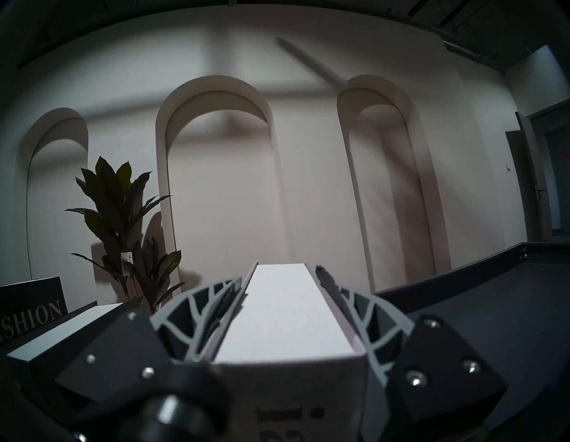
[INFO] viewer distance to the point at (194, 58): 1.42 metres
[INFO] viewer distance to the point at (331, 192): 1.49 metres
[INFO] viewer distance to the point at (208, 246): 1.51 metres
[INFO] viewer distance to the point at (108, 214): 0.99 metres
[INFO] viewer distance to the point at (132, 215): 1.17 metres
